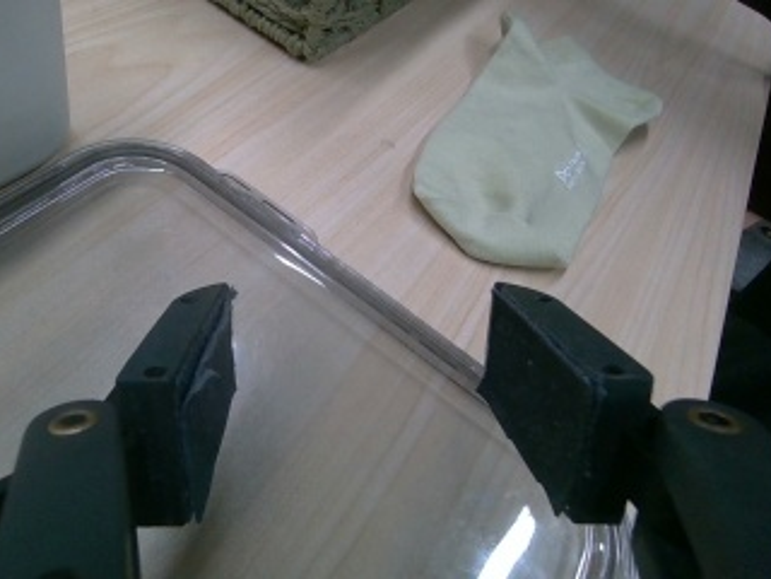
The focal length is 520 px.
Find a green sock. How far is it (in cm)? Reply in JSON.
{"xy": [526, 158], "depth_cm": 23.1}
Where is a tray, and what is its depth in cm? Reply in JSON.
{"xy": [44, 276], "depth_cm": 14.6}
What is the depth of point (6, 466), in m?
0.12
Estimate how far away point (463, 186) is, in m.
0.21
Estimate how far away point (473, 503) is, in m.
0.14
